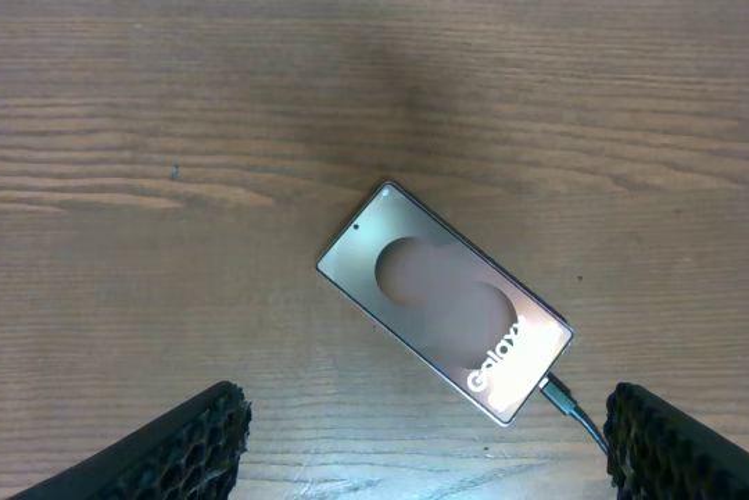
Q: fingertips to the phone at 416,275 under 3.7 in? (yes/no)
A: no
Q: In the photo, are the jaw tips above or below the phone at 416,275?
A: below
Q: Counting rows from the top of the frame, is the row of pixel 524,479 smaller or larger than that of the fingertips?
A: larger
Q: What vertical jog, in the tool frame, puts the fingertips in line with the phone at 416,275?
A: down 2.8 in
